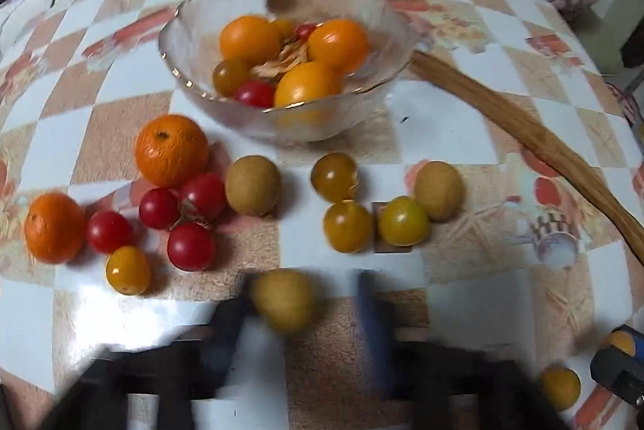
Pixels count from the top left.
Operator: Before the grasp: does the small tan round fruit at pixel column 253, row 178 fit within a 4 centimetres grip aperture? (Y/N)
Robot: Y.
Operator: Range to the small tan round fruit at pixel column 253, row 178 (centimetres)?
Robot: 12.2 centimetres.
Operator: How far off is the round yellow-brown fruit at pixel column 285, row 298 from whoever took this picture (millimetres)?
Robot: 104 millimetres.
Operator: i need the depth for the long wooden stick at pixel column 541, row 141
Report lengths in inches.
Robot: 5.9 inches.
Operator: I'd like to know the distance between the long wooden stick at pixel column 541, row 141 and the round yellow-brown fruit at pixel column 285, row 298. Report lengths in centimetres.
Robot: 18.7 centimetres.
